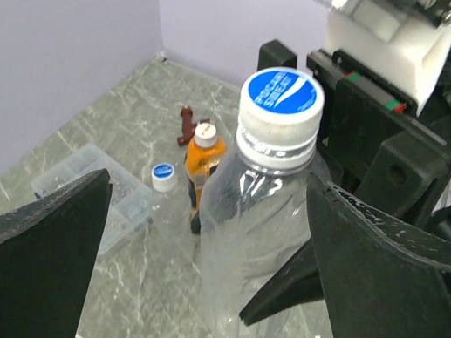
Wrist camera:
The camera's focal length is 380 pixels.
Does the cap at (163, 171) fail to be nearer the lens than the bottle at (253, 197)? Yes.
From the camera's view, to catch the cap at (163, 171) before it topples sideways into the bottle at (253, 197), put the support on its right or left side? Right.
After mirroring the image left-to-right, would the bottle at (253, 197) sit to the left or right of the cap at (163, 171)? Left.
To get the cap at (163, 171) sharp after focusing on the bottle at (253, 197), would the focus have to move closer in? No.
